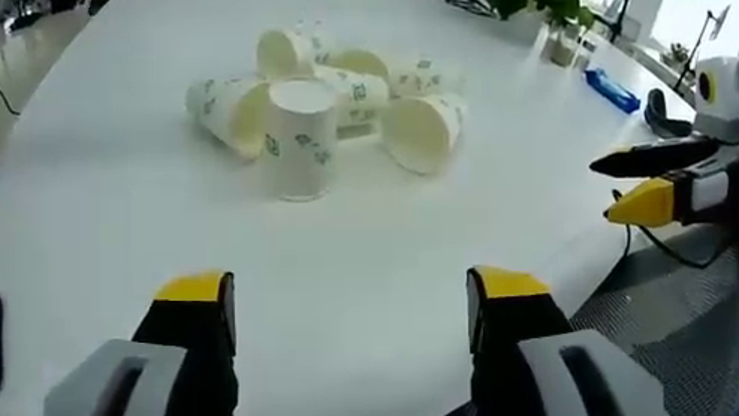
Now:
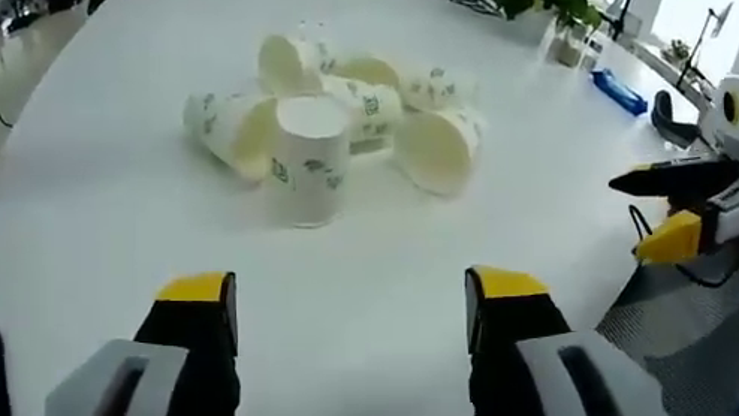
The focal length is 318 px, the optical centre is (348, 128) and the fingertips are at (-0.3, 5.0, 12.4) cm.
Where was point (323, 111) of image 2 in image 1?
[313, 91]
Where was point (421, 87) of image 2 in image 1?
[408, 78]
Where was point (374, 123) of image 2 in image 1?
[362, 109]
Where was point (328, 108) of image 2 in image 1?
[318, 90]
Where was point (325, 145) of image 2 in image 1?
[312, 121]
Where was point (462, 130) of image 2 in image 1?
[444, 114]
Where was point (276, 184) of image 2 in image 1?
[269, 159]
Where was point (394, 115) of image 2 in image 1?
[381, 102]
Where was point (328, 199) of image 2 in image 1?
[317, 174]
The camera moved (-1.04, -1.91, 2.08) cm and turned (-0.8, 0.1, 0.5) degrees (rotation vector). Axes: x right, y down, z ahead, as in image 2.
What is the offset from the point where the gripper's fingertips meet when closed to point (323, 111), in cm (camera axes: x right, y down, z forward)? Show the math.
In image 1: (313, 91)
Lens distortion: small
With the camera's turn undone = (313, 91) rotated by (0.8, -0.1, -0.5) degrees = (312, 87)
Parallax in y = 87 - 111 = -24 px
Pixels from centre = 87 - 128 = -41 px
Depth = (focal length * move down - pixels from centre * move ahead) / parallax = (318 * (-1.91) - (-41) * 2.08) / (-24) = (-607.38 - (-85.28)) / (-24) = -522.1 / (-24) = 21.8 cm
Right of the camera = (x - centre x) * depth / focal length = (323 - 348) * 21.8 / 318 = -1.7 cm
Down from the camera = (y - centre y) * depth / focal length = (111 - 128) * 21.8 / 318 = -1.2 cm
Offset = (right, down, depth) - fingertips = (-1.7, -1.2, 21.8) - (-0.3, 5.0, 12.4) = (-1.4, -6.2, 9.4) cm
Is that point where the fingertips would close? no
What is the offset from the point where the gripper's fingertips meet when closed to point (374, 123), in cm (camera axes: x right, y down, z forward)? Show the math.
In image 1: (362, 109)
Lens distortion: small
With the camera's turn undone = (362, 109) rotated by (0.8, -0.1, -0.5) degrees = (361, 104)
Parallax in y = 104 - 123 = -19 px
Pixels from centre = 104 - 128 = -24 px
Depth = (focal length * move down - pixels from centre * move ahead) / parallax = (318 * (-1.91) - (-24) * 2.08) / (-19) = (-607.38 - (-49.92)) / (-19) = -557.46 / (-19) = 29.3 cm
Right of the camera = (x - centre x) * depth / focal length = (374 - 348) * 29.3 / 318 = 2.4 cm
Down from the camera = (y - centre y) * depth / focal length = (123 - 128) * 29.3 / 318 = -0.5 cm
Offset = (right, down, depth) - fingertips = (2.4, -0.5, 29.3) - (-0.3, 5.0, 12.4) = (2.7, -5.5, 16.9) cm
Is that point where the fingertips would close? no
